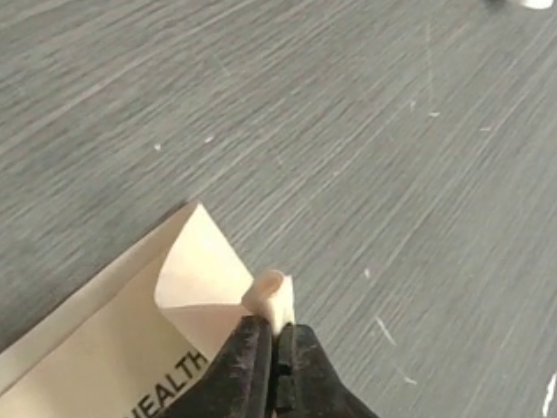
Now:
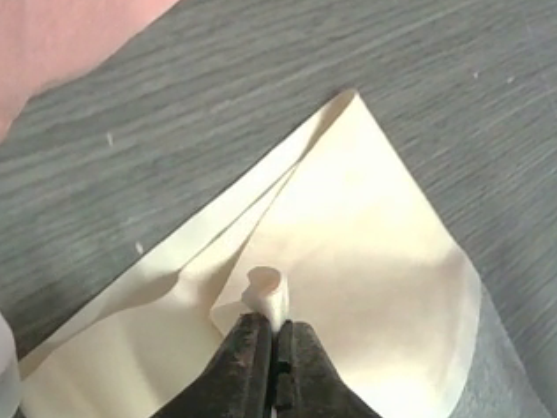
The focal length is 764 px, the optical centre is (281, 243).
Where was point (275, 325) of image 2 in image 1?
on the gripper
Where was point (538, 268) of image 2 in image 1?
hidden
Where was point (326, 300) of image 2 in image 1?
out of view
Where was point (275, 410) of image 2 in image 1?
on the gripper
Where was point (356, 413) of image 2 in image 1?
on the gripper
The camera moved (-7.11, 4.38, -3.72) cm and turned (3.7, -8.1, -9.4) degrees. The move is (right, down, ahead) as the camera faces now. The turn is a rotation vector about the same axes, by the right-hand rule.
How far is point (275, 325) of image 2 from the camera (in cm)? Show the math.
Match in image 1: it moves with the camera, so can't triangulate
Depth by eye: about 13.9 cm
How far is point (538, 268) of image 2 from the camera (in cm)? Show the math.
Match in image 1: hidden, so can't triangulate
Depth by eye: about 29.6 cm
